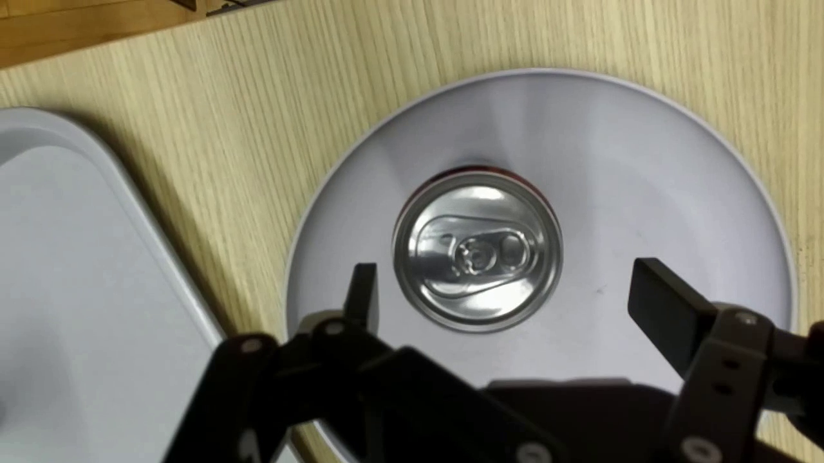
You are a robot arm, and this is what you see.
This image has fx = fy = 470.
Question: Sorting detections by x ascending, would the gray tray at (110, 332) come before or after an object sitting exactly at the image centre?
(a) after
(b) before
Answer: (b)

Question: If a hook dragged the gray plate at (647, 184) horizontally until it lined up with the picture's centre, would it move left or right?
(a) left
(b) right
Answer: (a)

